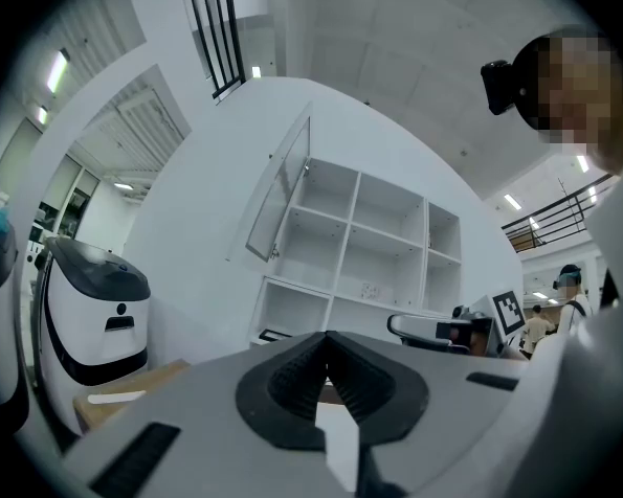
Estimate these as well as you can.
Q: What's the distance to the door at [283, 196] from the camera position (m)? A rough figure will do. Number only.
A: 0.55
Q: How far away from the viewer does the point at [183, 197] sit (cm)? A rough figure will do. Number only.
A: 95
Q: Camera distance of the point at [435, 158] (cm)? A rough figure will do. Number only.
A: 120
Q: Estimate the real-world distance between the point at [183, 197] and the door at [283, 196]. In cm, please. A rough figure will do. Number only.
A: 93
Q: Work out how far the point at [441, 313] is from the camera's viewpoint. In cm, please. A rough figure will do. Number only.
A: 64
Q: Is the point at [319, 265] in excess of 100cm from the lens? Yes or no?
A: no
